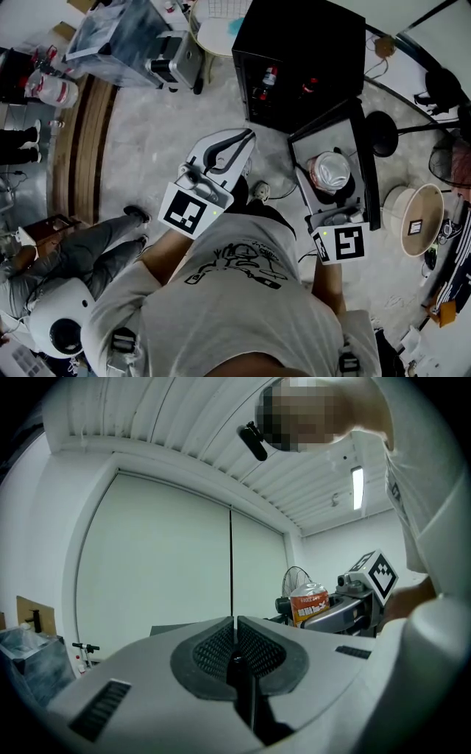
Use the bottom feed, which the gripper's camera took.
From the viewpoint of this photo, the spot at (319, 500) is 180.4 centimetres away.
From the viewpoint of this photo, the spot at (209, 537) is 136.9 centimetres away.
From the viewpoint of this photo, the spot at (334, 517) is 226.7 centimetres away.
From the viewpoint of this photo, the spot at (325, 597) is 14.0 centimetres away.
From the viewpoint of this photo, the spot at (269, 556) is 210.5 centimetres away.
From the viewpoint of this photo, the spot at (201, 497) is 137.1 centimetres away.
